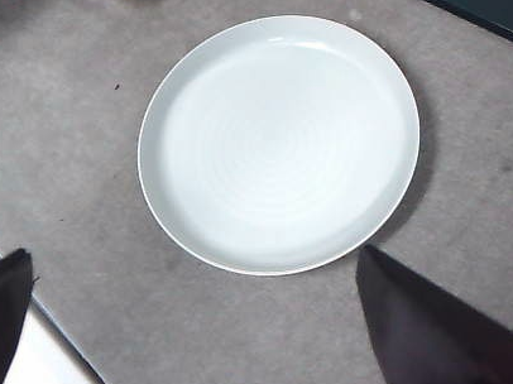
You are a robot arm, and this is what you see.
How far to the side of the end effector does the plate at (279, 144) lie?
Right: 5.7 cm.
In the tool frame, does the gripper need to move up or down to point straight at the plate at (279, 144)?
Down.
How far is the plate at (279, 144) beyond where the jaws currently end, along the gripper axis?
Approx. 25.0 cm.
